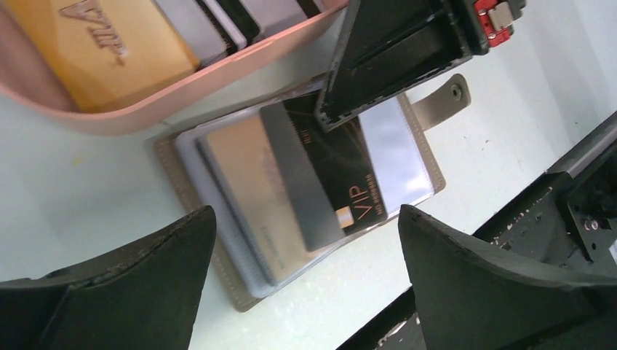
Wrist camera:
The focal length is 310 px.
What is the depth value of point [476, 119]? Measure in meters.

0.262 meters

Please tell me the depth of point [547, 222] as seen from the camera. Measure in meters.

0.278 meters

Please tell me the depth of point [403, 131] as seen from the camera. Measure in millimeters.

211 millimeters

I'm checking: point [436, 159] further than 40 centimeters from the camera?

no

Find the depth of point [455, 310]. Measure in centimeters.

9.2 centimeters

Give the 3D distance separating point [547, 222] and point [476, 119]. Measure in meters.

0.117 meters

